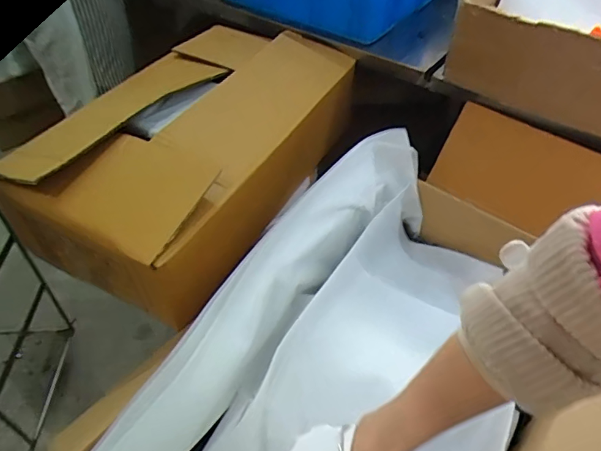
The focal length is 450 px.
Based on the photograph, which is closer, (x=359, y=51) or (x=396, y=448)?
(x=396, y=448)

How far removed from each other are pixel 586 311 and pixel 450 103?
100.2 cm

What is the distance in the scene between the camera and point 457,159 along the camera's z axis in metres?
0.76

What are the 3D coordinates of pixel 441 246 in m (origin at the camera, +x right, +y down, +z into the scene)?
(0.232, 0.034, 0.743)

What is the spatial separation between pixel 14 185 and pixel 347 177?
0.44 metres

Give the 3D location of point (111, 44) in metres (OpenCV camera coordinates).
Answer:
(-0.448, -0.429, 1.063)

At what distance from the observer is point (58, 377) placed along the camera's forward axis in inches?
43.67

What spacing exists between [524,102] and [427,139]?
21.80 inches

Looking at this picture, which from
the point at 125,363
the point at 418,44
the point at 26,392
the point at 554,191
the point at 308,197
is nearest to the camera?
the point at 308,197

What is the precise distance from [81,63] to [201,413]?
87.8 cm

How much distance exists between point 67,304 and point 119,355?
19.0cm

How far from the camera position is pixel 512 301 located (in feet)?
1.07

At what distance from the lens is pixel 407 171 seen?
69.1cm

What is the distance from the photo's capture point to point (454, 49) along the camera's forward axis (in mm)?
701

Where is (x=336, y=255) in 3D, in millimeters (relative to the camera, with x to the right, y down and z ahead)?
(53, 44, 658)

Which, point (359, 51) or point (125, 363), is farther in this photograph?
point (125, 363)

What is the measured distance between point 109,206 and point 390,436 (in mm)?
429

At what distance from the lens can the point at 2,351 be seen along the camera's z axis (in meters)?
1.10

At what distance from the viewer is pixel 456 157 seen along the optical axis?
76.4 centimetres

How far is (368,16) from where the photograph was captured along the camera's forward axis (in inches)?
33.19

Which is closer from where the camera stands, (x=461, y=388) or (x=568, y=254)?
(x=568, y=254)

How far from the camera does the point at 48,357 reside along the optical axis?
1.10m

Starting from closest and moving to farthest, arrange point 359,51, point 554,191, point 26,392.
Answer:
1. point 554,191
2. point 359,51
3. point 26,392
